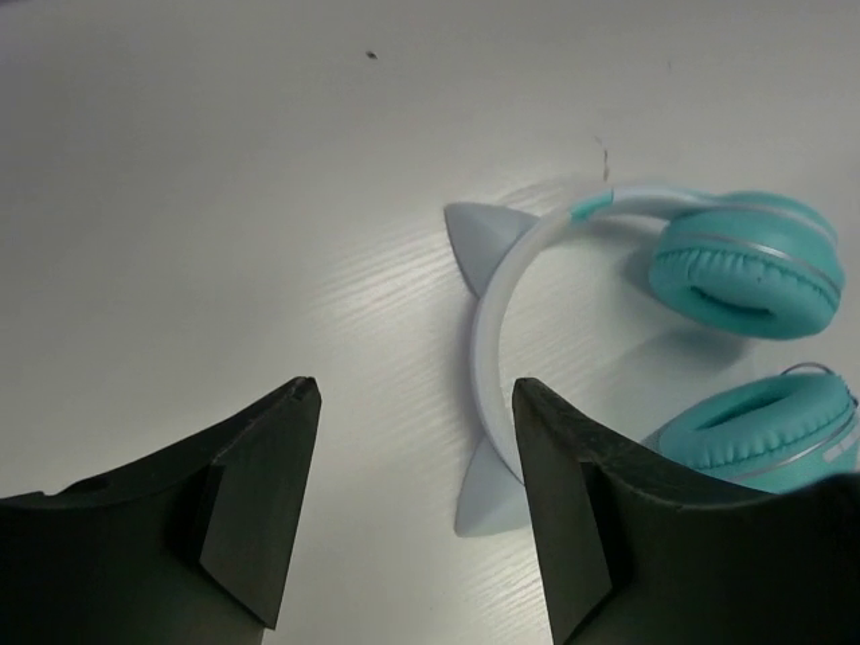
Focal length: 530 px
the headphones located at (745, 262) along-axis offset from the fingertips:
83 mm
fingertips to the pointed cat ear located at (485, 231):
150 mm
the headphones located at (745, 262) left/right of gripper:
right
